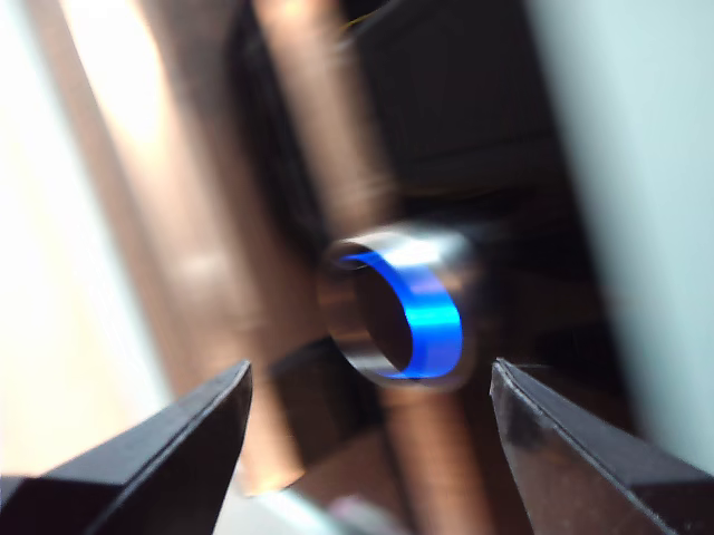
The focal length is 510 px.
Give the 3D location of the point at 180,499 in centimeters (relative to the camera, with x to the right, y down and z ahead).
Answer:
(-3.3, 4.2, 9.2)

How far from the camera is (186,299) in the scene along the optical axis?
184 millimetres

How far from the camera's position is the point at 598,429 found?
93 mm

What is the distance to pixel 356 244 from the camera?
0.147 metres

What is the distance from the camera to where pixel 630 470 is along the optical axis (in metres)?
0.080

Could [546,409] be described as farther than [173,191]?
No

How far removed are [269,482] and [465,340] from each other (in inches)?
4.35

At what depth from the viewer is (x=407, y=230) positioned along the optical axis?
0.463 feet

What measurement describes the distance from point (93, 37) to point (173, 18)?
0.098ft

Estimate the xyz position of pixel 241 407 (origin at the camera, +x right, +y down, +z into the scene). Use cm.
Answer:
(-2.9, 3.3, 12.0)

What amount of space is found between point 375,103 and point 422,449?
0.390 ft

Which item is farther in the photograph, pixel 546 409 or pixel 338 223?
pixel 338 223

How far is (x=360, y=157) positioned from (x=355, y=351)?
0.062m

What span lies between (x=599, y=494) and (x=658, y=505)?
0.049 ft

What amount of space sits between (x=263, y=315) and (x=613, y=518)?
0.144 m

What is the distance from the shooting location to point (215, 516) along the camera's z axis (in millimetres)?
109

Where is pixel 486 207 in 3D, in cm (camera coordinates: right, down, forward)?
(3.2, -1.5, 13.1)

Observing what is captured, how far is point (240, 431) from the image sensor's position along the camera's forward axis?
0.396ft

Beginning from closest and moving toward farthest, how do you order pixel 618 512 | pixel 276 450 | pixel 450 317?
pixel 618 512
pixel 450 317
pixel 276 450

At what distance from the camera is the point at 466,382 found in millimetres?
149

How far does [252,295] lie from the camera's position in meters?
0.196

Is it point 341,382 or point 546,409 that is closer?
point 546,409

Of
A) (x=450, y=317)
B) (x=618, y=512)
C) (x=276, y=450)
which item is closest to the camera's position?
(x=618, y=512)
